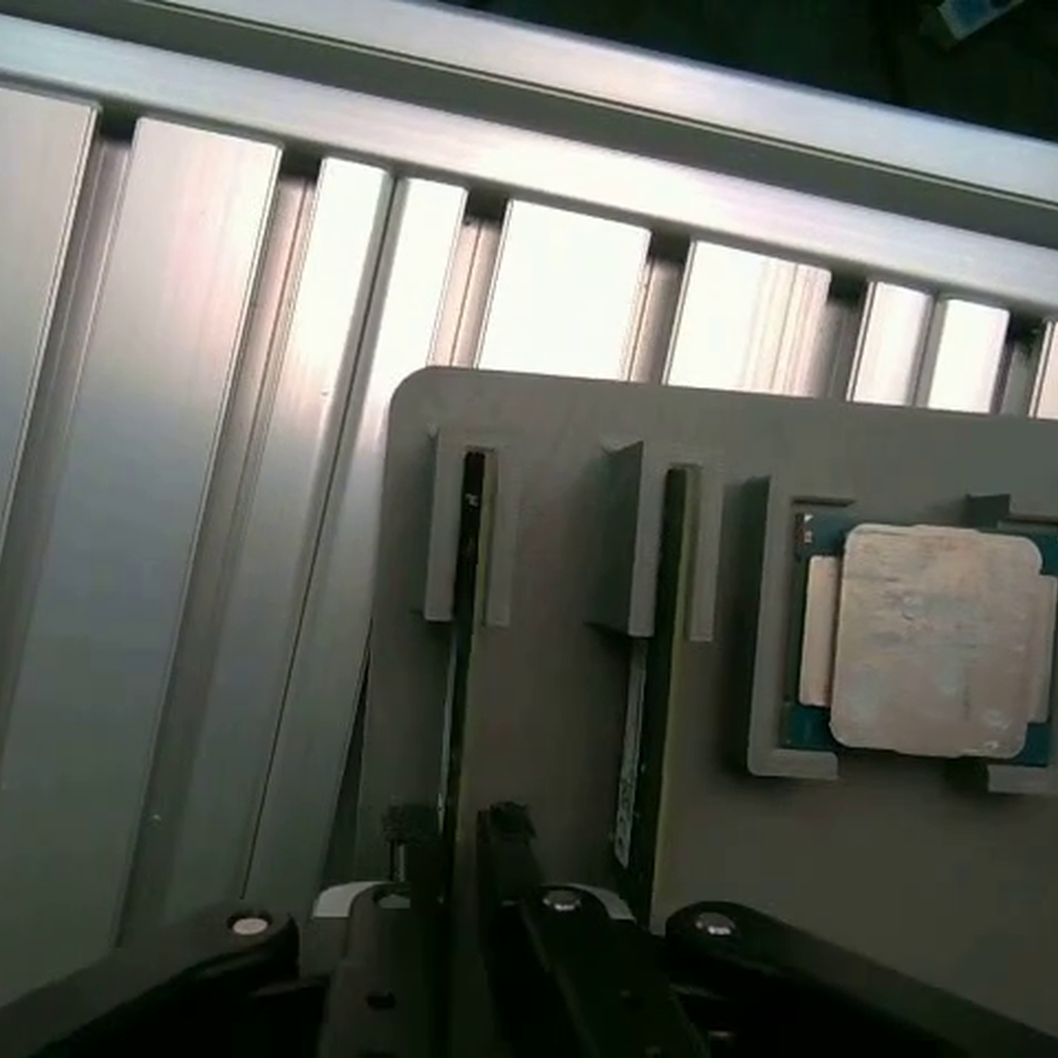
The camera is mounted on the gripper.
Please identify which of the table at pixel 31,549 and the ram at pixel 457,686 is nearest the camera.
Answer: the ram
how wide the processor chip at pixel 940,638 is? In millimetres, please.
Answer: approx. 42 millimetres
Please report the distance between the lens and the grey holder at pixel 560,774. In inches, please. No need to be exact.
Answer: approx. 7 inches
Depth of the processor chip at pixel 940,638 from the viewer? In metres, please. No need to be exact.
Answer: approx. 0.16 metres
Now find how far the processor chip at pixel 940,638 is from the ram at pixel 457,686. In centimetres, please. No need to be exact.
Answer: approx. 9 centimetres
